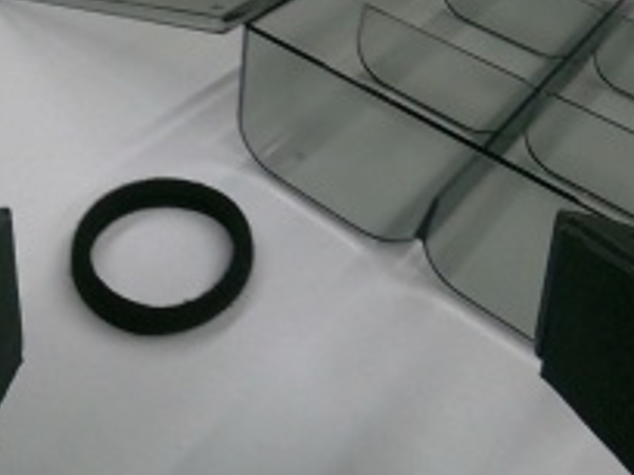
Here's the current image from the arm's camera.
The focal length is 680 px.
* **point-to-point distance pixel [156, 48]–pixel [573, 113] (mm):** 143
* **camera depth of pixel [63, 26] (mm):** 229
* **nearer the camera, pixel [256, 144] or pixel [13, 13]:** pixel [256, 144]
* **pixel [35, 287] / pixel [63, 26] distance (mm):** 114
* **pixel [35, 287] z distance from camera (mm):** 160
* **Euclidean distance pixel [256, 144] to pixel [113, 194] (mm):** 44
